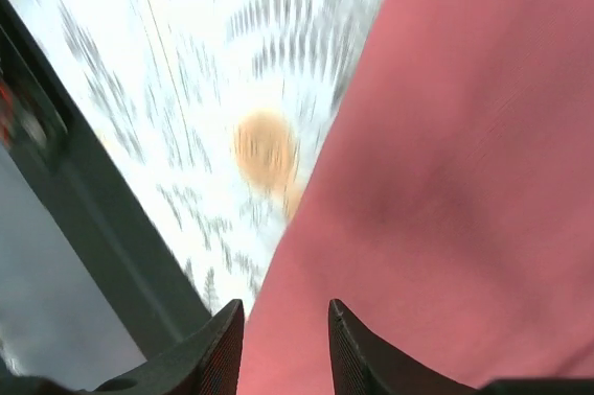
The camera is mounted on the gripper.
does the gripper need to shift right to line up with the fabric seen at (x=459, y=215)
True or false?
true
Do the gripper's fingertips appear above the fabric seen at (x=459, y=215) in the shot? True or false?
false
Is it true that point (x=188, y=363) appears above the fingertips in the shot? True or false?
false
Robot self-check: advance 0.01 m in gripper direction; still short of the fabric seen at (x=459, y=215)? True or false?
true
